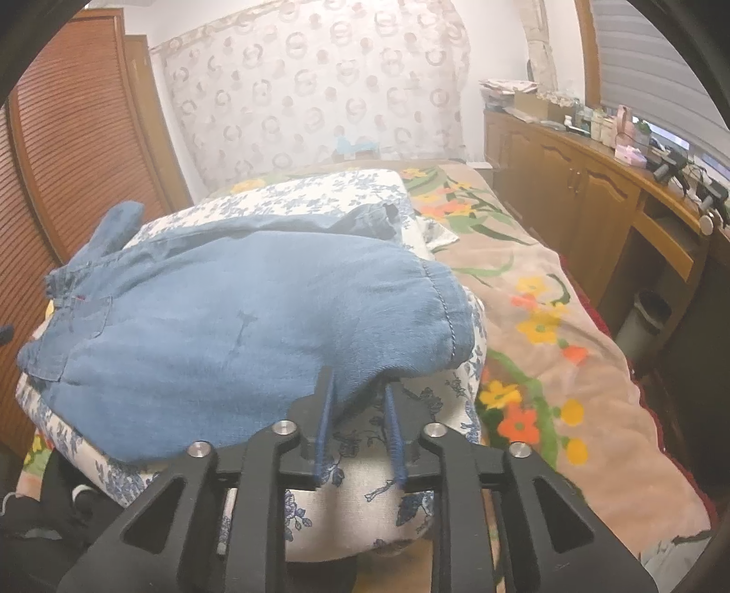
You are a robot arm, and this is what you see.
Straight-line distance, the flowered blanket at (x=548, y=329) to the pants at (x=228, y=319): 20.4 inches.
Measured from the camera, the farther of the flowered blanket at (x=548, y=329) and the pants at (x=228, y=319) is the flowered blanket.
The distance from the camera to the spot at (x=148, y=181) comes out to 39.9 inches.
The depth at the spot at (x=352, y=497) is 4.4 inches.
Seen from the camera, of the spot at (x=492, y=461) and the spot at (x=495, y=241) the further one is the spot at (x=495, y=241).
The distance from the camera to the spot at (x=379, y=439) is 5.3 inches.
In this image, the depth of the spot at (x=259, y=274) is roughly 8.4 inches.
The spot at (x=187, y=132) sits 64.3 inches from the camera.
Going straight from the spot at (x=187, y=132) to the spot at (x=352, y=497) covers 98.7 inches.
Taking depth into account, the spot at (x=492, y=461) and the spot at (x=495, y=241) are 28.4 inches apart.
